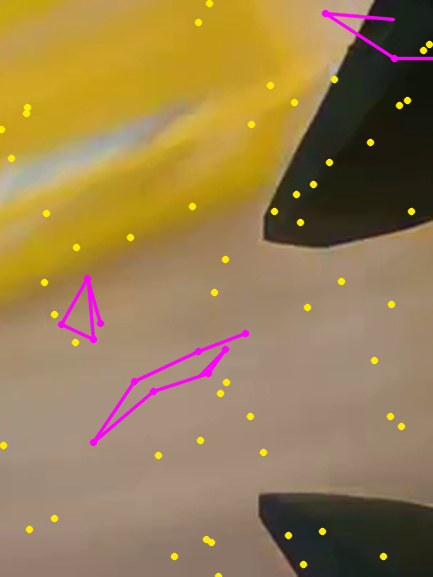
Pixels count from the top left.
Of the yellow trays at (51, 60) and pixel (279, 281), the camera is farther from the yellow trays at (51, 60).
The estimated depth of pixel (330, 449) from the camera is 8 in.
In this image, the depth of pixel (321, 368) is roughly 9 in.
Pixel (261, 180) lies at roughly 9 in from the camera.
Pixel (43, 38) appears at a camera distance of 11 in.
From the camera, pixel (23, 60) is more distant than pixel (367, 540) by 8 in.
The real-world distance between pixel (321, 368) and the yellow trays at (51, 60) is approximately 6 in.
